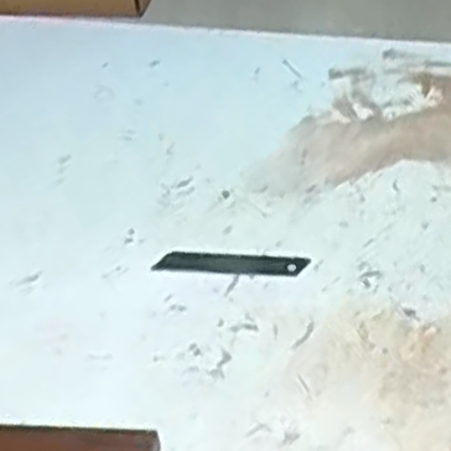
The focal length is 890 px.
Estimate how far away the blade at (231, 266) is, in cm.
58.7
